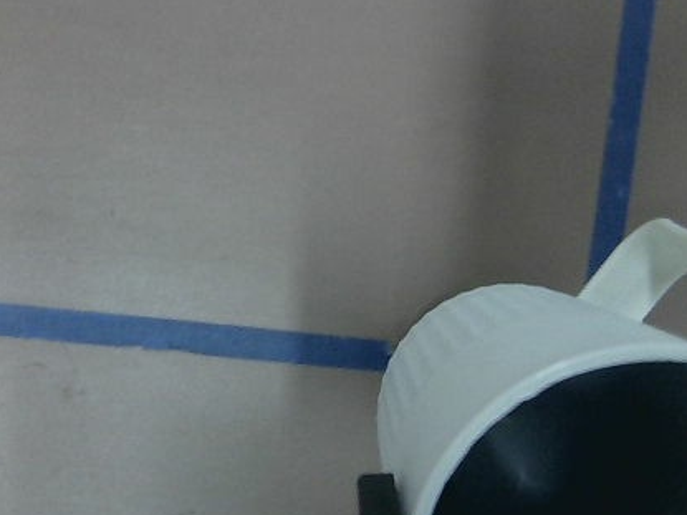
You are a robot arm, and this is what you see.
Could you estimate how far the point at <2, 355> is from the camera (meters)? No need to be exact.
0.23 m.
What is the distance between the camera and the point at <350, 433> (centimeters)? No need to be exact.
24 cm.
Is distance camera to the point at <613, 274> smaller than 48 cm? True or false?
True.
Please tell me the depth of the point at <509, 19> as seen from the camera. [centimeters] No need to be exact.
23 cm.
